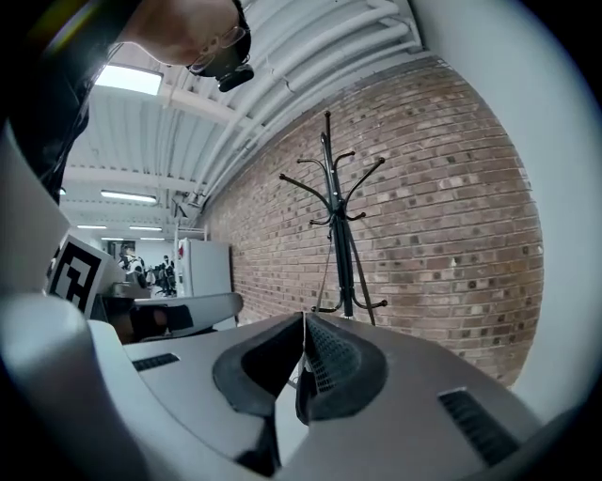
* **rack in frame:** yes
